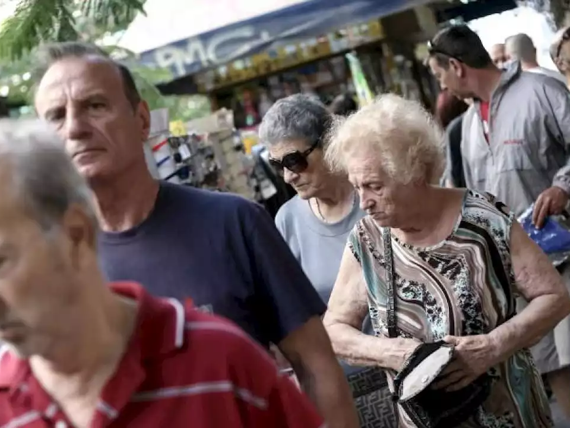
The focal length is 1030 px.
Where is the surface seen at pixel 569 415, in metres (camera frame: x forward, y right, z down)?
(4.70, 1.29, 0.91)

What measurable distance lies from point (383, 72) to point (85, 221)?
1103cm

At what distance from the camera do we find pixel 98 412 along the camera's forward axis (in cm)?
170

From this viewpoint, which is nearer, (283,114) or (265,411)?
(265,411)

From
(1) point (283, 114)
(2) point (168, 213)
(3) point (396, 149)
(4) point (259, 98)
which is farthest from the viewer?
(4) point (259, 98)

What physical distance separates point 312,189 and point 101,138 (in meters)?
1.80

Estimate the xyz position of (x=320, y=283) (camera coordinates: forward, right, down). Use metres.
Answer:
(3.95, 0.13, 0.27)

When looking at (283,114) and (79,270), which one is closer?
(79,270)

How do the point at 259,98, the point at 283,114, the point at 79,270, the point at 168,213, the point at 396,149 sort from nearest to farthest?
1. the point at 79,270
2. the point at 168,213
3. the point at 396,149
4. the point at 283,114
5. the point at 259,98

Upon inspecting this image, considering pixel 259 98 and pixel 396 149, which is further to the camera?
pixel 259 98

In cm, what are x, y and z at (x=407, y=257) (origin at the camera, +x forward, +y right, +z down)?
(329, 39, 14)

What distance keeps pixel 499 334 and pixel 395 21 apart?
9640 mm

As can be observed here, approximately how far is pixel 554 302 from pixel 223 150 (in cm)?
465

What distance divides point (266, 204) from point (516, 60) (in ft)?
9.65

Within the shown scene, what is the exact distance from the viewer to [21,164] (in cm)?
164

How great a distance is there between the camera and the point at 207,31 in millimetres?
8956

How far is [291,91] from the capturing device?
12797 mm

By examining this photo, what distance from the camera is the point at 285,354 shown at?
251cm

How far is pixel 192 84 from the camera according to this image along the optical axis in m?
12.1

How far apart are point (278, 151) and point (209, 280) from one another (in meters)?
1.87

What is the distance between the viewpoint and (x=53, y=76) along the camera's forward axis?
2.43m

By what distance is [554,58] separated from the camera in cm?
679

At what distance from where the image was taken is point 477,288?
3211mm
